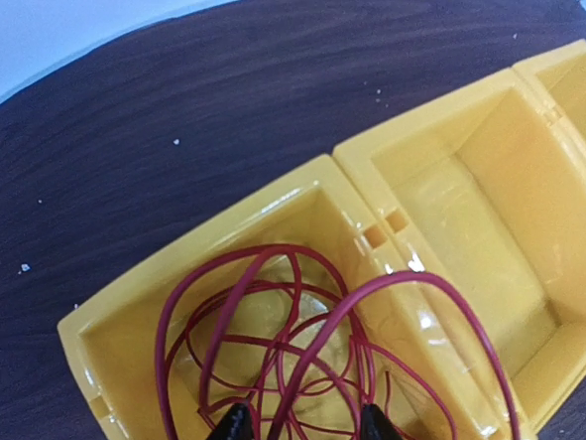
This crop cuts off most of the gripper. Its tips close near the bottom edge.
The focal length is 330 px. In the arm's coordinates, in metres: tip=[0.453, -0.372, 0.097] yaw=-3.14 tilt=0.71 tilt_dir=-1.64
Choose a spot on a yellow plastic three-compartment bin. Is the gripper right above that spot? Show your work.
Yellow plastic three-compartment bin: at (479, 189)
Where the gripper would land: (296, 387)
Gap right in the image: about 0.120 m
Gap up in the image: about 0.118 m
Image right, in the arm's axes = (cos(yaw), sin(yaw)) = (cos(-3.14), sin(-3.14)) = (-1.000, -0.002)
Image up, in the arm's axes = (-sin(yaw), cos(yaw)) = (0.002, -1.000)
Move = gap right * image right + gap up * image up = 0.120 * (-1.000, -0.002) + 0.118 * (0.002, -1.000) = (-0.120, -0.118) m
New position = tip + move = (0.453, -0.372) + (-0.120, -0.118) = (0.333, -0.490) m
Length of the move = sqrt((-0.120)^2 + (-0.118)^2) = 0.168 m
Lined up (within 0.02 m)? 0.168 >= 0.02, so no
